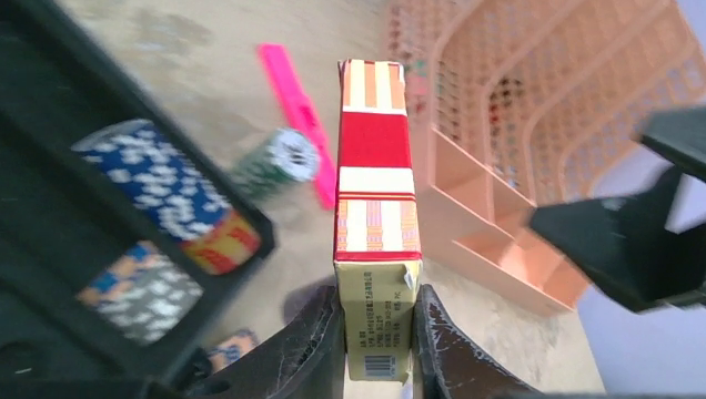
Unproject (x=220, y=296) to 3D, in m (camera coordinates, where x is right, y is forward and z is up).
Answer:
(-0.072, 0.271, -0.054)

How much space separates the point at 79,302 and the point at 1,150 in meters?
0.088

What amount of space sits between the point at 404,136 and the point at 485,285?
0.430 m

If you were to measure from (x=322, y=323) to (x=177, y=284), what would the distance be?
0.522 ft

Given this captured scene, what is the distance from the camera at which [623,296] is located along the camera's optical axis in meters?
0.236

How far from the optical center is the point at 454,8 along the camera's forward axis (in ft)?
1.581

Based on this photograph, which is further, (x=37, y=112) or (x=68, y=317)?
(x=37, y=112)

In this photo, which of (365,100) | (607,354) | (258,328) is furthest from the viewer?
(607,354)

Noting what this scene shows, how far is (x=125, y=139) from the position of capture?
0.257 m

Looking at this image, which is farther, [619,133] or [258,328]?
[619,133]

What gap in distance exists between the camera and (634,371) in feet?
2.104

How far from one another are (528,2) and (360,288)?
0.516 metres

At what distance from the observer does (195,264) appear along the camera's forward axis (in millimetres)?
270

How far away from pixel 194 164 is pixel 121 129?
0.136 ft

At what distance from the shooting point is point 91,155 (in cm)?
25.5

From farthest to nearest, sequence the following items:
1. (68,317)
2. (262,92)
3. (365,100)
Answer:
(262,92), (68,317), (365,100)

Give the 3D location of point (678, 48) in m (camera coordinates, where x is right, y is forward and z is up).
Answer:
(0.415, 0.567, 0.194)

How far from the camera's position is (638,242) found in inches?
9.59

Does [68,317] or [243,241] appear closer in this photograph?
[68,317]

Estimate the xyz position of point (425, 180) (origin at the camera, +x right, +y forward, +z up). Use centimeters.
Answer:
(6.1, 39.4, 1.6)

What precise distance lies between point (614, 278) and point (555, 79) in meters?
0.384

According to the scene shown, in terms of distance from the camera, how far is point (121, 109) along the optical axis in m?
0.283

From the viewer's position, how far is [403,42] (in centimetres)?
53.6
